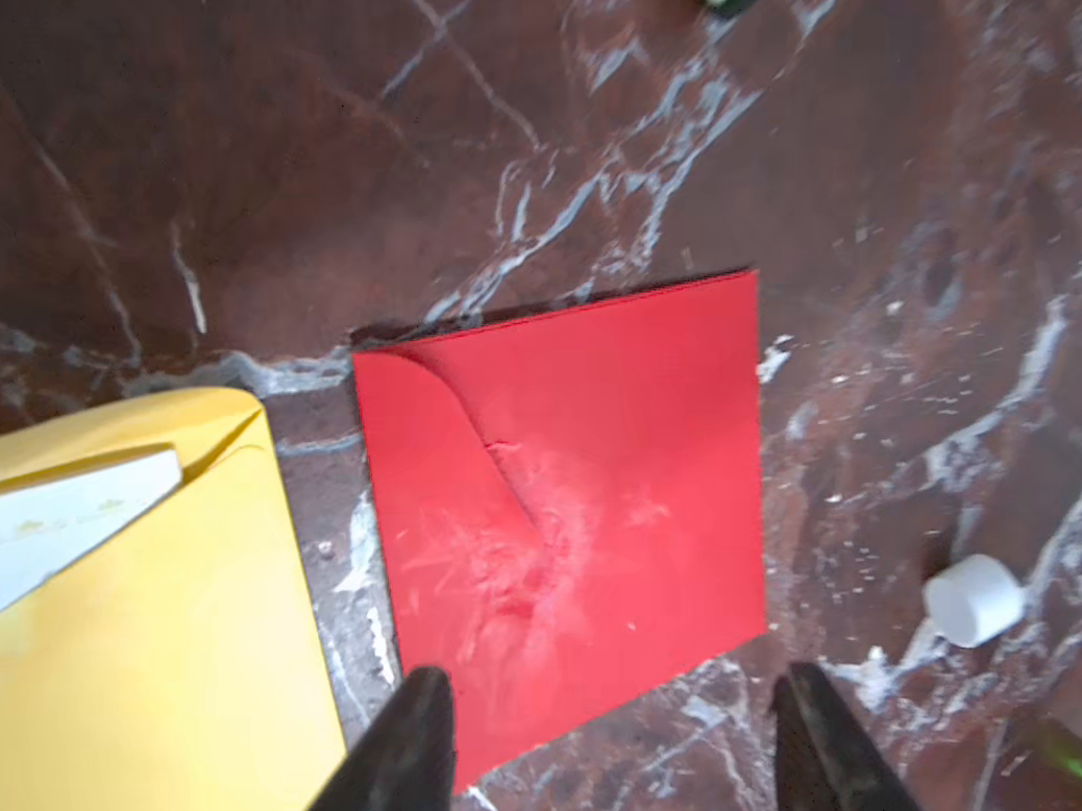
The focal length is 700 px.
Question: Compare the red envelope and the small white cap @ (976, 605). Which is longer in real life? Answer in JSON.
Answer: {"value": "red envelope"}

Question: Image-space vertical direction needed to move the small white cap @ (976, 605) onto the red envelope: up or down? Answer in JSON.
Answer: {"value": "up"}

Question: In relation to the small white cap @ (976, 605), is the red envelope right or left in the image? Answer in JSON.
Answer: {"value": "left"}

